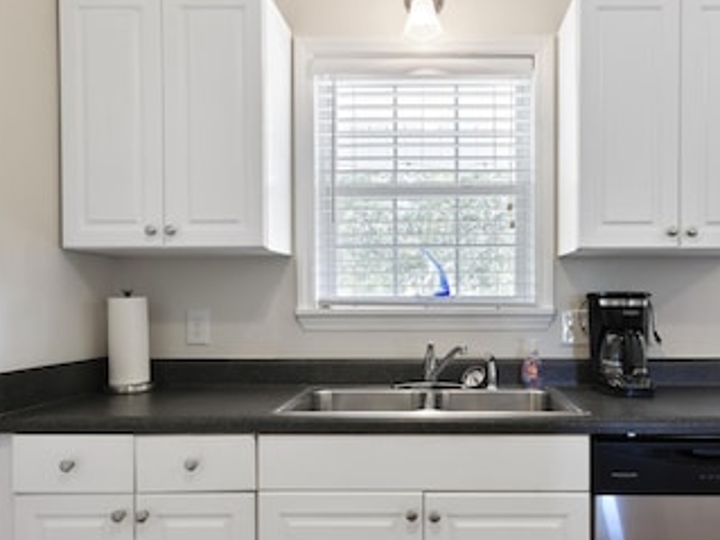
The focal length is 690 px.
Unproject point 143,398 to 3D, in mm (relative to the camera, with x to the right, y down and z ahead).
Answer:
(-652, 400, 2173)

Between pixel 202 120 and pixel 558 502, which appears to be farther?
pixel 202 120

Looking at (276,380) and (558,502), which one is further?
(276,380)

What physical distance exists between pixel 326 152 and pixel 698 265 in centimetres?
138

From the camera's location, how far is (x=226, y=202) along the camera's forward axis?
2.15 metres

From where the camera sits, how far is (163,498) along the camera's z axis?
69.8 inches

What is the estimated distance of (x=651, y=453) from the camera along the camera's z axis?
1.63 metres

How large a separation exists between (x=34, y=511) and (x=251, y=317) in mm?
933

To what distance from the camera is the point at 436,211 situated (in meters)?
2.48

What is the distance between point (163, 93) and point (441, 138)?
3.03 ft

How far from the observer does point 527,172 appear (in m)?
2.42

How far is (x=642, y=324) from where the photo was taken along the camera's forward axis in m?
2.15

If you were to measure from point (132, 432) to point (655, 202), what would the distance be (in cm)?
160

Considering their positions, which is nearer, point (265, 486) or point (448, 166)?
point (265, 486)

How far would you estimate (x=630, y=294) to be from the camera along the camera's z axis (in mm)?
2149

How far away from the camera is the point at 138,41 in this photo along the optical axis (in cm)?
219

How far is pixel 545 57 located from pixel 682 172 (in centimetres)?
69

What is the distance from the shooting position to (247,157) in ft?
7.05

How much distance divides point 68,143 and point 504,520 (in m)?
1.67

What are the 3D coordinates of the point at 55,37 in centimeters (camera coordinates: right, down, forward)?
(-89, -68, 222)

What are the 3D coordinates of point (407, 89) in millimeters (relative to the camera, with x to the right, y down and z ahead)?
(182, -640, 2500)
